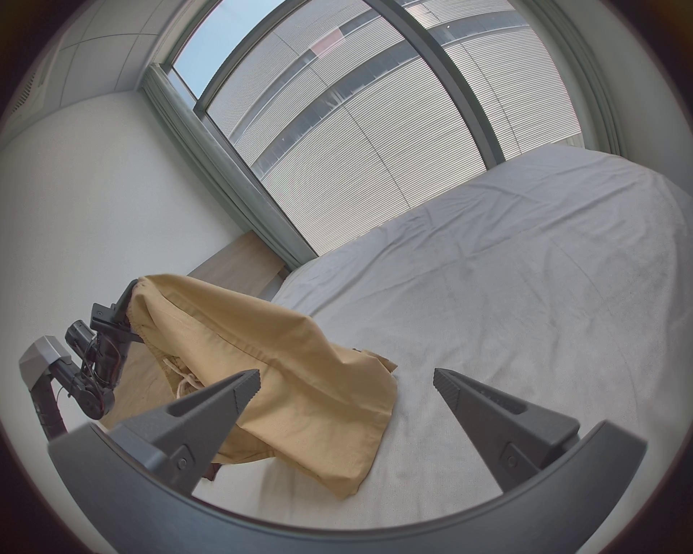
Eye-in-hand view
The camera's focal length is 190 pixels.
Input: How far does the spot at pixel column 406, row 249 lie from the point of view of this shot?
A. 1.350 metres
B. 0.639 metres
C. 2.852 metres
Output: B. 0.639 metres
Input: Camera distance of the spot at pixel column 489, row 325?
A. 0.522 metres
B. 0.258 metres
C. 0.128 metres
Output: B. 0.258 metres
Input: Compute the depth of the spot at pixel column 373, row 239 in camera coordinates.
A. 1.950 metres
B. 1.359 metres
C. 0.660 metres
D. 0.947 metres
Output: D. 0.947 metres
Input: farther from camera: the spot at pixel column 486, row 226 than the spot at pixel column 260, row 218?
A. No
B. Yes
Output: A. No
Input: Let me know the depth of the spot at pixel column 287, row 261.
A. 0.878 metres
B. 0.536 metres
C. 1.438 metres
D. 2.356 metres
Output: C. 1.438 metres
Input: Quick one: depth of the spot at pixel column 277, row 134?
A. 2.229 metres
B. 4.736 metres
C. 0.494 metres
D. 1.049 metres
Output: D. 1.049 metres
Input: Can you estimate how far the spot at pixel column 277, row 134 is from the spot at pixel column 489, row 325?
A. 2.802 metres
B. 1.504 metres
C. 5.217 metres
D. 9.716 metres
Output: B. 1.504 metres
